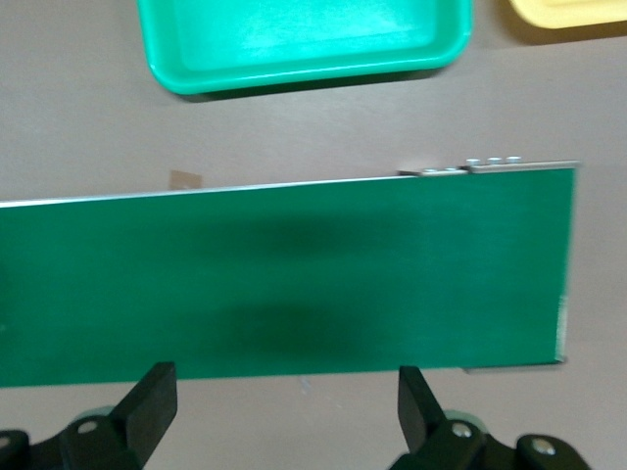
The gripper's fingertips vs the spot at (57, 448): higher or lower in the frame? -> higher
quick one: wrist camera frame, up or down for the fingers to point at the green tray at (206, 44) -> up
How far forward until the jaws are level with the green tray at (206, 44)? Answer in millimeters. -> approx. 176 millimeters
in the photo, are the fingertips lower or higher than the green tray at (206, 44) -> lower
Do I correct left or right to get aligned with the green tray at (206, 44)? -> left
